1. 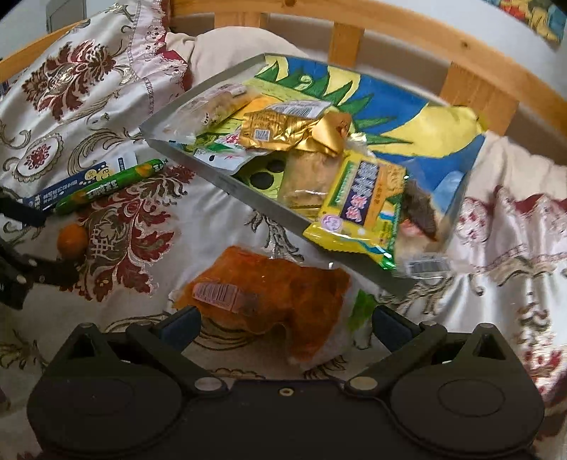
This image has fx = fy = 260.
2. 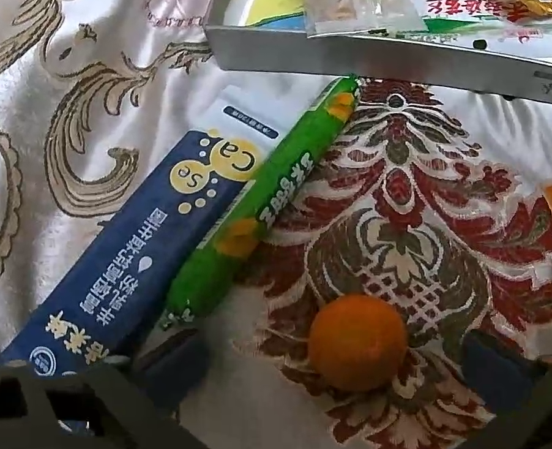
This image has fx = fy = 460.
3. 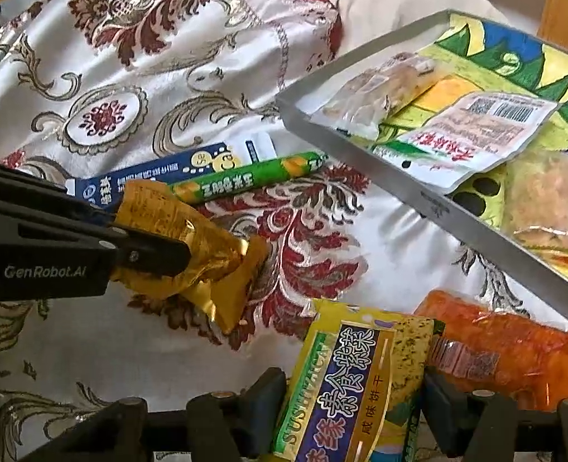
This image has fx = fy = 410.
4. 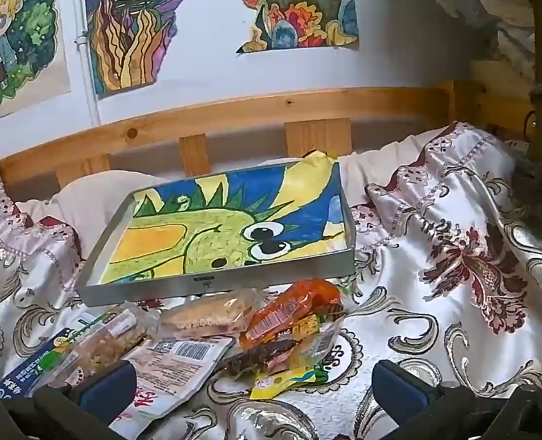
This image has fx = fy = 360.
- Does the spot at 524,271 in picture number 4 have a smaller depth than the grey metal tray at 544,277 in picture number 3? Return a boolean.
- False
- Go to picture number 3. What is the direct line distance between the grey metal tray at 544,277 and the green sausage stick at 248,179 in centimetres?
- About 20.6cm.
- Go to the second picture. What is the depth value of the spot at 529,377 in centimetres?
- About 9.0cm.
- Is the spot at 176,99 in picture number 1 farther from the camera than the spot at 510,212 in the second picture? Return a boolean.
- True
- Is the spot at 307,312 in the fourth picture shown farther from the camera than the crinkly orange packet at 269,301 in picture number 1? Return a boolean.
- True
